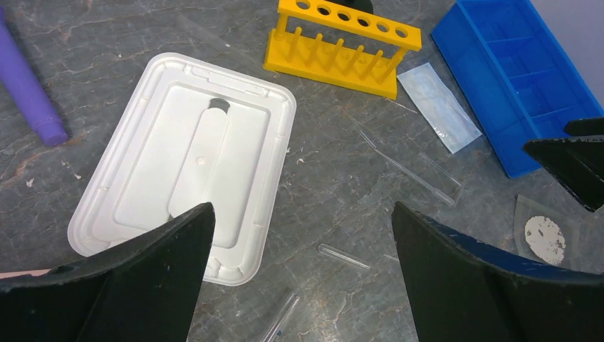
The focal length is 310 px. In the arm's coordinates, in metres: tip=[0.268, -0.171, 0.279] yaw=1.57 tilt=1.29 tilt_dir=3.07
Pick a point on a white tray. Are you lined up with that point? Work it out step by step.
White tray: pixel (185, 158)
Where the gripper would land if lowered vertically: (252, 265)
Error right in the picture ≈ -0.097 m
Error up in the picture ≈ 0.136 m
Picture right, in the arm's axes = (cos(yaw), sin(yaw)) = (cos(1.57), sin(1.57)) = (0.001, 1.000)
Picture up, in the arm's axes = (-sin(yaw), cos(yaw)) = (-1.000, 0.001)
Move = error right × picture right + error up × picture up = -0.097 × (0.001, 1.000) + 0.136 × (-1.000, 0.001) = (-0.136, -0.097) m
Target = tip + move = (0.268, -0.171) + (-0.136, -0.097) = (0.132, -0.268) m
Length of the move = √((-0.136)² + (-0.097)²) = 0.167 m
Lined up (within 0.02 m)? 0.167 ≥ 0.02, so no
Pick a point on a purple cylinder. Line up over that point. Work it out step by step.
Purple cylinder: pixel (18, 78)
Where the gripper would land if lowered vertically: (252, 265)
Error right in the picture ≈ -0.294 m
Error up in the picture ≈ 0.207 m
Picture right, in the arm's axes = (cos(yaw), sin(yaw)) = (cos(1.57), sin(1.57)) = (0.001, 1.000)
Picture up, in the arm's axes = (-sin(yaw), cos(yaw)) = (-1.000, 0.001)
Move = error right × picture right + error up × picture up = -0.294 × (0.001, 1.000) + 0.207 × (-1.000, 0.001) = (-0.207, -0.294) m
Target = tip + move = (0.268, -0.171) + (-0.207, -0.294) = (0.061, -0.465) m
Length of the move = √((-0.207)² + (-0.294)²) = 0.360 m
Lined up before the move (within 0.02 m)? 0.360 ≥ 0.02, so no
